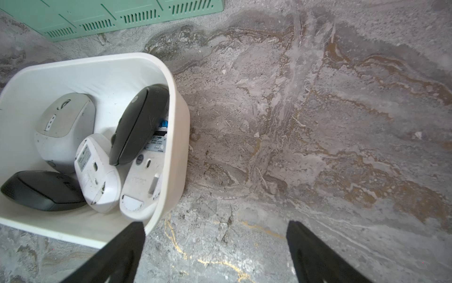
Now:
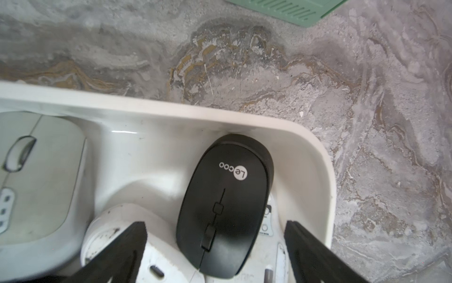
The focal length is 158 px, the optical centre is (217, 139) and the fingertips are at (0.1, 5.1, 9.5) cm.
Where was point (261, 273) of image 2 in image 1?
[151, 180]
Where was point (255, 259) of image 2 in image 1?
[149, 169]
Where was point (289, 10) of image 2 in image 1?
[196, 7]
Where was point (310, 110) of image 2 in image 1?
[233, 67]
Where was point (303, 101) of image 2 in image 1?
[224, 61]
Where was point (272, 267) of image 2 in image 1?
[158, 174]
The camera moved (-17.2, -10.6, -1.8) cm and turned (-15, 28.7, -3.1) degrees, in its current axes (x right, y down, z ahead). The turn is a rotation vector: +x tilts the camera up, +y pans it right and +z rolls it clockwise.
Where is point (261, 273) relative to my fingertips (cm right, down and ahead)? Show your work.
Match in image 1: (151, 180)
Lens distortion: small
Corrected for the turn = (151, 180) rotated by (15, -28.7, 3.1) degrees = (23, 138)
Parallax in x = 23 - 261 = -238 px
Pixels from centre = 23 - 217 = -194 px
Depth = (focal length * move right - pixels from centre * move ahead) / parallax = (158 * (-17.2) - (-194) * (-1.8)) / (-238) = (-2717.6 - 349.2) / (-238) = -3066.8 / (-238) = 12.9 cm
Right of the camera ~ 3.7 cm
Down from the camera ~ 10.2 cm
Offset = (right, down, depth) - fingertips = (3.7, 10.2, 12.9) - (0.1, 5.1, 9.5) = (3.6, 5.1, 3.4) cm
Is that point where the fingertips would close? no
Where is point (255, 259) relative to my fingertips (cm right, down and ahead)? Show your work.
Match in image 1: (149, 169)
Lens distortion: small
Corrected for the turn = (149, 169) rotated by (15, -28.7, 3.1) degrees = (16, 122)
Parallax in x = 16 - 255 = -239 px
Pixels from centre = 16 - 217 = -201 px
Depth = (focal length * move right - pixels from centre * move ahead) / parallax = (158 * (-17.2) - (-201) * (-1.8)) / (-239) = (-2717.6 - 361.8) / (-239) = -3079.4 / (-239) = 12.9 cm
Right of the camera ~ 3.2 cm
Down from the camera ~ 9.2 cm
Offset = (right, down, depth) - fingertips = (3.2, 9.2, 12.9) - (0.1, 5.1, 9.5) = (3.1, 4.1, 3.4) cm
Is that point where the fingertips would close? no
